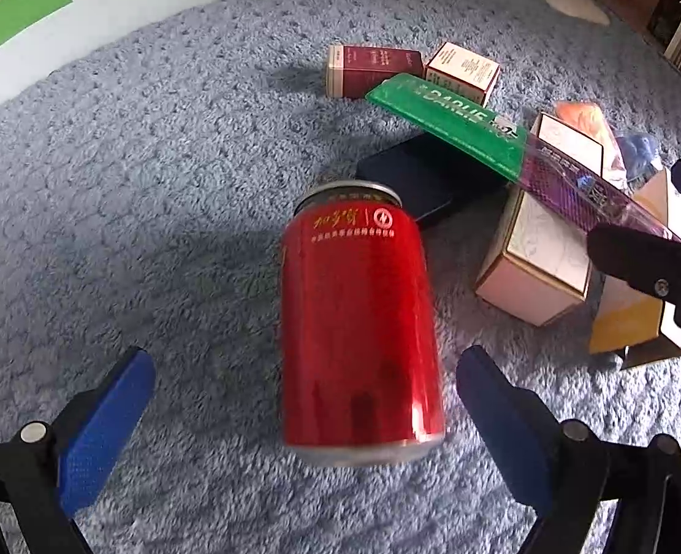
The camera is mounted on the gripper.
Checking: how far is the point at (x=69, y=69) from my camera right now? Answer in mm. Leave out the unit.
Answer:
276
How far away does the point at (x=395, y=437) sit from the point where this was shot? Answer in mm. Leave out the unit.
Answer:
115
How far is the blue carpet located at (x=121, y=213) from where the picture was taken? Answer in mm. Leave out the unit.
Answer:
212
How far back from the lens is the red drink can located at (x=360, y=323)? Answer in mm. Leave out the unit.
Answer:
131
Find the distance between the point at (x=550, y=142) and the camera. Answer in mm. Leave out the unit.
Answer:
182
